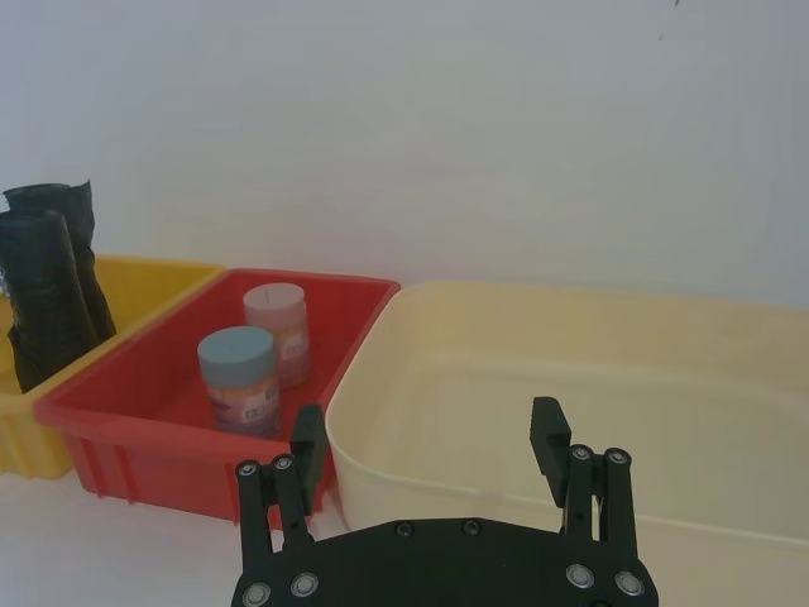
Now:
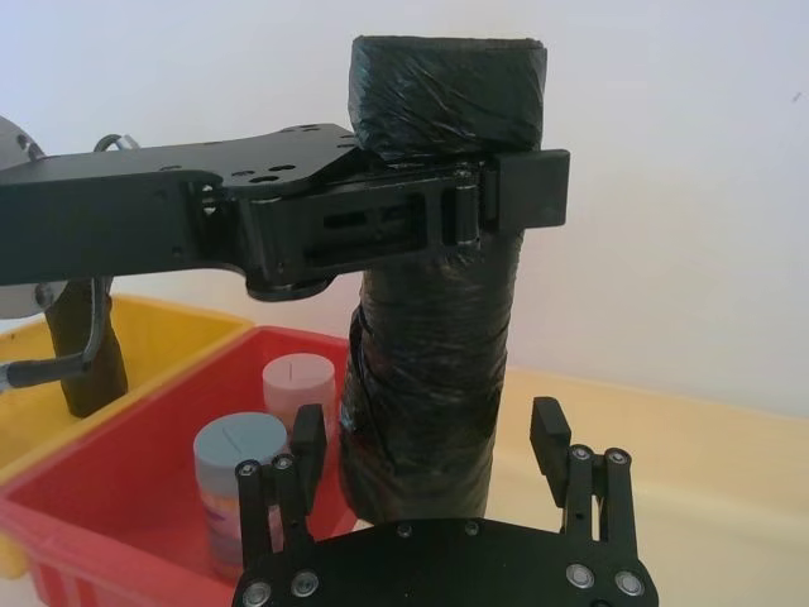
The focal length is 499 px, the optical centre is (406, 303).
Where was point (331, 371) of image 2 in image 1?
[302, 293]
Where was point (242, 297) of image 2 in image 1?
[211, 247]
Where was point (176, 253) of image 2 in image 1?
moved
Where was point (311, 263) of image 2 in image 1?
moved
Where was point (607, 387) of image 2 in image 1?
[529, 288]
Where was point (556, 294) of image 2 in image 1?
[485, 217]
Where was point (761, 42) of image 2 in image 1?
out of view
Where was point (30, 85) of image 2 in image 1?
out of view
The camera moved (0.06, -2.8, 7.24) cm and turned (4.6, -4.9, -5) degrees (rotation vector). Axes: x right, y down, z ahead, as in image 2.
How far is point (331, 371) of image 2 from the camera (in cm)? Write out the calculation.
Match in image 1: (302, 293)
Lens distortion: small
Without the rotation = (302, 293) rotated by (-4.6, 4.9, 5) degrees = (345, 326)
Parallax in y = 326 - 371 = -45 px
Pixels from centre = 326 - 303 = 23 px
Depth = (focal length * move down - pixels from centre * move ahead) / parallax = (499 * (-2.8) - 23 * 7.24) / (-45) = (-1397.2 - 166.52) / (-45) = -1563.72 / (-45) = 34.7 cm
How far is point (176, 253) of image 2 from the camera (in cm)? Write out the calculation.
Match in image 1: it moved, so can't triangulate
Estimated depth ≈ 13.8 cm
